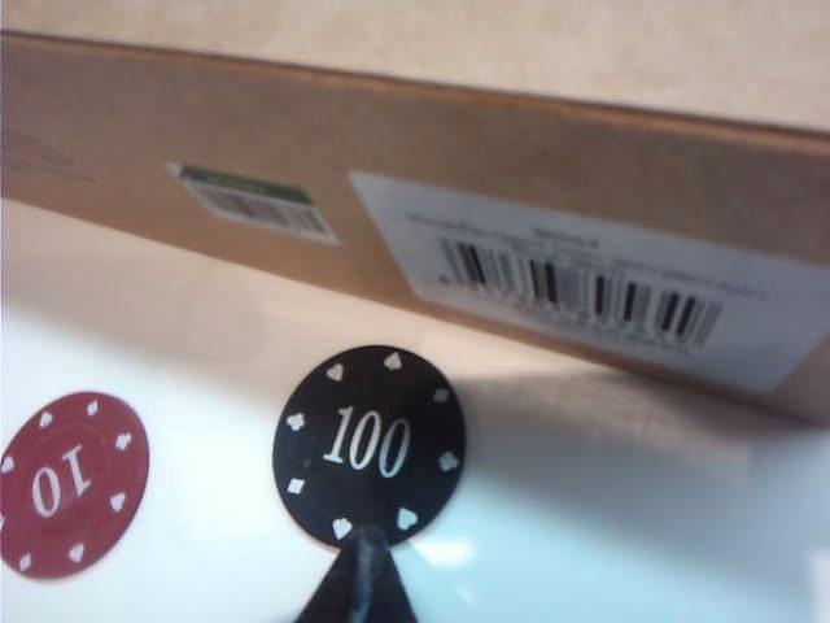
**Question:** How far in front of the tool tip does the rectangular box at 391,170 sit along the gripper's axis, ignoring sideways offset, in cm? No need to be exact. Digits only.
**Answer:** 1

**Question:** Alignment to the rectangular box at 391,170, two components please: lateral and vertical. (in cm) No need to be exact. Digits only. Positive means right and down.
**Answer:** (0, -6)

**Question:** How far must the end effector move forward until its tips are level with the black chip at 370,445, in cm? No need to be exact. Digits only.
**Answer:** 2

